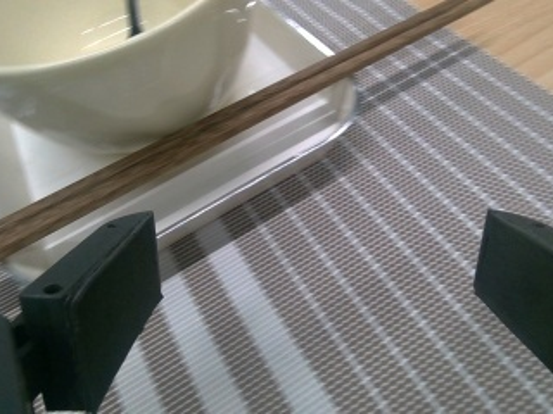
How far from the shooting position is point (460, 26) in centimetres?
19.6

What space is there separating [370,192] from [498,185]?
0.05 meters

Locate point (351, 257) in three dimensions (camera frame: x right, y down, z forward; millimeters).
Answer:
(27, 18, 135)

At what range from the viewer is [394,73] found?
18.3 cm

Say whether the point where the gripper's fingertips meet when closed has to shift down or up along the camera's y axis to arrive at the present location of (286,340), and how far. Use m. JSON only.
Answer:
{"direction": "down", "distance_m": 0.036}

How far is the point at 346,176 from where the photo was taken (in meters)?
0.15

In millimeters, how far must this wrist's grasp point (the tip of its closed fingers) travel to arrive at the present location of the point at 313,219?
32

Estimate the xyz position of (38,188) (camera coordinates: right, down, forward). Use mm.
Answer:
(-106, -8, 166)

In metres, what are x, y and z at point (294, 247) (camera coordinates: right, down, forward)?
(0.007, 0.015, 0.140)

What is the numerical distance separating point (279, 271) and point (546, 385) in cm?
8.7

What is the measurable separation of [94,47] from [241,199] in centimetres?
11.2

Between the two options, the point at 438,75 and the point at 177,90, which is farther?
the point at 438,75

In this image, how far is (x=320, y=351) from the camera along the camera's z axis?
0.393 feet

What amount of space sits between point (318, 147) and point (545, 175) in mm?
88

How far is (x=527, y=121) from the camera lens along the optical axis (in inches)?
6.21

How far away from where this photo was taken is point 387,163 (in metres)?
0.15

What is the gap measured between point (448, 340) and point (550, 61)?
147 millimetres

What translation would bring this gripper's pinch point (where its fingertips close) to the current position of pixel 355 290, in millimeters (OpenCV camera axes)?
(17, 21, 15)

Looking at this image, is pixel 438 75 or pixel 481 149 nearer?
pixel 481 149

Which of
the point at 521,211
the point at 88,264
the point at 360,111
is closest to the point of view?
the point at 88,264

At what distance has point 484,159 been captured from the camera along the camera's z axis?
15.0 cm

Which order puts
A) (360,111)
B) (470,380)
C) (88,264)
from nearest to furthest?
(88,264) < (470,380) < (360,111)

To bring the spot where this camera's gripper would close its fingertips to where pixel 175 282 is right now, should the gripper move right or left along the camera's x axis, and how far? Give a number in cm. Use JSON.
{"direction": "left", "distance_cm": 4.7}

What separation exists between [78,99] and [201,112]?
48mm

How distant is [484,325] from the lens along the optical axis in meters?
0.12

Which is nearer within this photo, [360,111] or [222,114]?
[222,114]

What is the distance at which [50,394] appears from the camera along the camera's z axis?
2.47 inches
